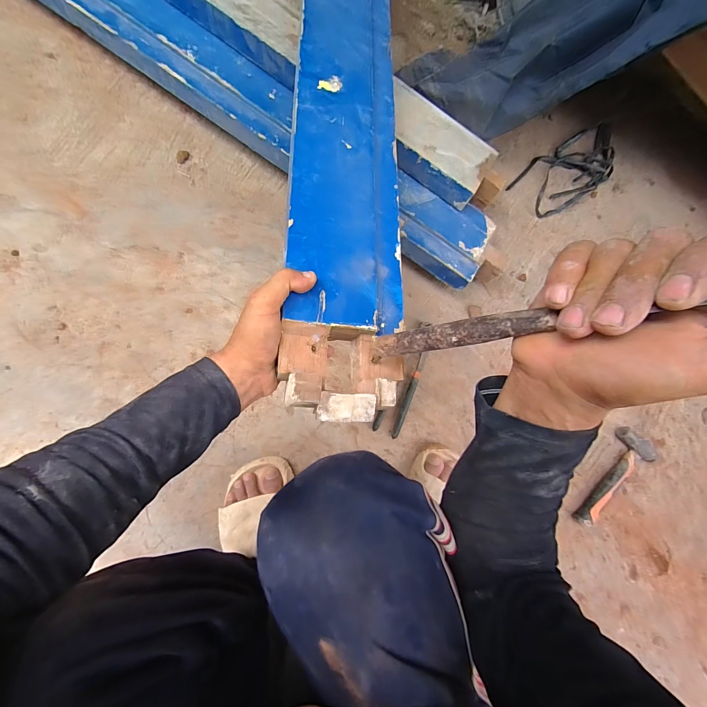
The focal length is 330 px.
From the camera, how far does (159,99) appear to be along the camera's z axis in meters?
0.61

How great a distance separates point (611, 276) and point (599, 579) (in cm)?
78.3

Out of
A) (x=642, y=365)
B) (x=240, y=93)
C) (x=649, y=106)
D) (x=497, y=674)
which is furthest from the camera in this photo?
(x=649, y=106)

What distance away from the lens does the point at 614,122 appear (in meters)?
0.67

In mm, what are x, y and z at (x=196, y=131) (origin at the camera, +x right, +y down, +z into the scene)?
(-293, -414, 616)

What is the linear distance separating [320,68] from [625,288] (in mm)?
462

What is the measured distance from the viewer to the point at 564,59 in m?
0.51

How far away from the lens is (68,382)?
571 millimetres

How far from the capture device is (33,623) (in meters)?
0.21

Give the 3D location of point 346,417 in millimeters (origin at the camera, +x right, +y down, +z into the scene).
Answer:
(-7, 62, 316)

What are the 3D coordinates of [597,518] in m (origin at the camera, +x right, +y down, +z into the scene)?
(0.478, 0.322, 0.645)

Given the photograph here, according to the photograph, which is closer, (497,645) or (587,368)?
(587,368)

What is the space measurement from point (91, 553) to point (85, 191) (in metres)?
0.63

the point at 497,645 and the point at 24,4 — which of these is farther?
the point at 24,4

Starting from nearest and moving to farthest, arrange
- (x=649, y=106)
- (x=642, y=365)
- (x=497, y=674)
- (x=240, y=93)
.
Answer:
(x=642, y=365)
(x=497, y=674)
(x=240, y=93)
(x=649, y=106)

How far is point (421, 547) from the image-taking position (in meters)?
0.25

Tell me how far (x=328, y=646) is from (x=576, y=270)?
288 millimetres

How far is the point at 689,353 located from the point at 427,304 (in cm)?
48.9

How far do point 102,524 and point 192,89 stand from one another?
64.9 cm

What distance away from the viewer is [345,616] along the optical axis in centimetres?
21.6

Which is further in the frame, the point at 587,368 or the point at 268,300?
the point at 268,300

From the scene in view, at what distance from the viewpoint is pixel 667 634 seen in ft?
2.21

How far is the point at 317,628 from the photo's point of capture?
0.22 meters
